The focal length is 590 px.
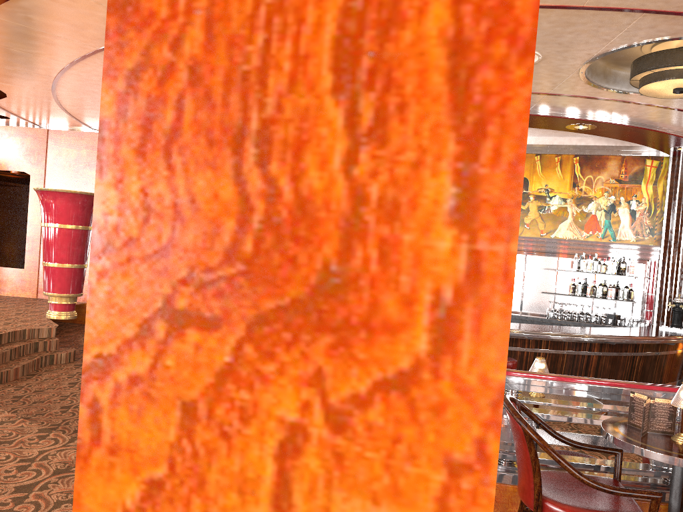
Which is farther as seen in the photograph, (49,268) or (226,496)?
(49,268)

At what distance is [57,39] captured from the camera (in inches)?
226

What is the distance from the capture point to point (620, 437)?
251cm

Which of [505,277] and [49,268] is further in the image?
[49,268]

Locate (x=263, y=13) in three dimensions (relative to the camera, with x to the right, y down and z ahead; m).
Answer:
(-0.06, -0.19, 0.46)

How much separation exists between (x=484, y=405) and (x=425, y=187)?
6.4 inches

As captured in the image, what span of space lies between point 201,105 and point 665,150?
9211 mm

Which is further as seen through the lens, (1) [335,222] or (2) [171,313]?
(2) [171,313]

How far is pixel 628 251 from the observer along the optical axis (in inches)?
351

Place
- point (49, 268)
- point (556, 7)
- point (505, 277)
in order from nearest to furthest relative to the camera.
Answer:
point (505, 277)
point (49, 268)
point (556, 7)

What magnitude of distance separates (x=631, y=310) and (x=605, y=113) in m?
3.66

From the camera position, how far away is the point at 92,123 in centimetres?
1022

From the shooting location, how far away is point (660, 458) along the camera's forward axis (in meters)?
2.33

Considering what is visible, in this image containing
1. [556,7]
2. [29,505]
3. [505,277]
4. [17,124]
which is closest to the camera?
[505,277]

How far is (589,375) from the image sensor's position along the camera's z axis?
7094 millimetres

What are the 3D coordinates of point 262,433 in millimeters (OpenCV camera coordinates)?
(-62, 132, 461)

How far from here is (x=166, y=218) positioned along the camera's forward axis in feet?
1.56

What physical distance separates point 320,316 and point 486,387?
13cm

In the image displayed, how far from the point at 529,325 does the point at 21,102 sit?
8012mm

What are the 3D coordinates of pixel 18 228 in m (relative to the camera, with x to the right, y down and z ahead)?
(-9.58, -1.06, 17.53)

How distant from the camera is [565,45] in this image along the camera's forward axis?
189 inches

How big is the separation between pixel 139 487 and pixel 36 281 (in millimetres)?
11930

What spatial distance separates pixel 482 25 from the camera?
423mm
